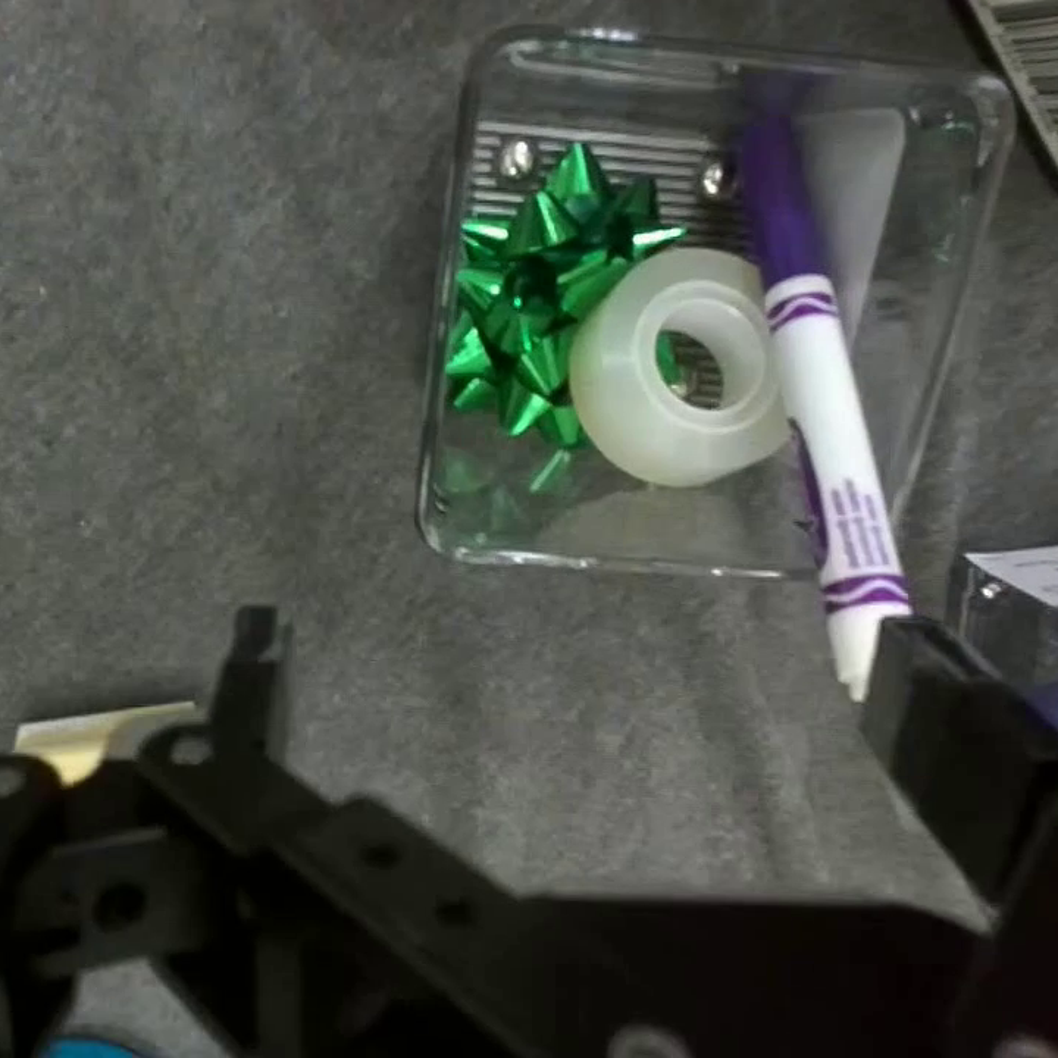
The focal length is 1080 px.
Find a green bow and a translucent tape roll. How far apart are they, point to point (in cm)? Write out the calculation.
Green bow: pixel (516, 315), depth ≈ 26.1 cm
Translucent tape roll: pixel (620, 390), depth ≈ 24.8 cm
Gap across the image ≈ 3.0 cm
Depth gap = 26.1 − 24.8 = 1.3 cm
Distance = √(gap across the image² + depth gap²) = √(3.0² + 1.3²) = 3.3 cm
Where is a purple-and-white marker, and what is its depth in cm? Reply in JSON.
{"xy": [836, 419], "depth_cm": 22.4}
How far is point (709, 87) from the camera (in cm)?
26.5
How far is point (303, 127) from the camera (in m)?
0.266
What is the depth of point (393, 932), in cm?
8.2
